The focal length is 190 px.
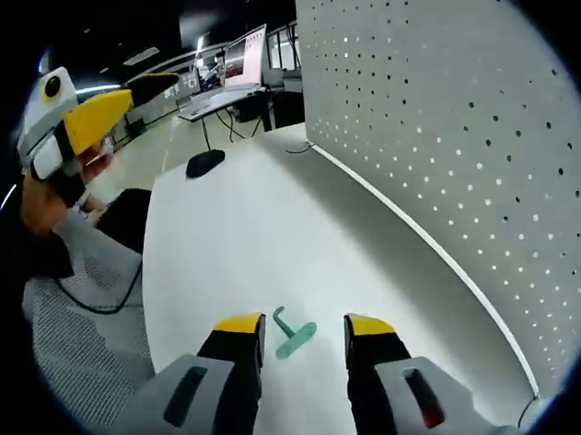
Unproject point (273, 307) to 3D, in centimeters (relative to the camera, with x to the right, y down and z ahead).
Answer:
(-1.8, 9.0, 18.1)

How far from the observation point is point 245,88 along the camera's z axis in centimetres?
57.8

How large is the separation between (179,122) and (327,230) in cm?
547.1

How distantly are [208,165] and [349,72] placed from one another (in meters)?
0.334

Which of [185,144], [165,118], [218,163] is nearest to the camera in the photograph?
[218,163]

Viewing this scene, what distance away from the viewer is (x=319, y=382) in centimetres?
12.2

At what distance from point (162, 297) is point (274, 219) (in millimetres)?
189

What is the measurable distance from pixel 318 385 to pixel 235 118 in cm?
385.2

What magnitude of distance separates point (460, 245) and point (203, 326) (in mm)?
299

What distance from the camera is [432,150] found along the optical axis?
15.8cm

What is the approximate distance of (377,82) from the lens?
179mm

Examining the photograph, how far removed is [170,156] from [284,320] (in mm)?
3297

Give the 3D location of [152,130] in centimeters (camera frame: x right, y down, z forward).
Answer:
(-425.6, -269.1, 440.1)

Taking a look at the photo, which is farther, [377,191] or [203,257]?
[377,191]

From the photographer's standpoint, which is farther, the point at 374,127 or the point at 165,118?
the point at 165,118

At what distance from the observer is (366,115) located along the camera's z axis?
0.227 m

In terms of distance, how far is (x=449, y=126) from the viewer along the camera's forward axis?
0.408ft

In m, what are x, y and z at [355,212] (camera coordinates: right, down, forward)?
(0.091, -0.007, 0.261)

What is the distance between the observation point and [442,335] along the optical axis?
12.5 cm

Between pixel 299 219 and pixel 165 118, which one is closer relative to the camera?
pixel 299 219

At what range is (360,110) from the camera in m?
0.233

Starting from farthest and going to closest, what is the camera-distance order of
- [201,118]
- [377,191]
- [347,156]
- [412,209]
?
[201,118] → [347,156] → [377,191] → [412,209]

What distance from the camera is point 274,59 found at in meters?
3.640
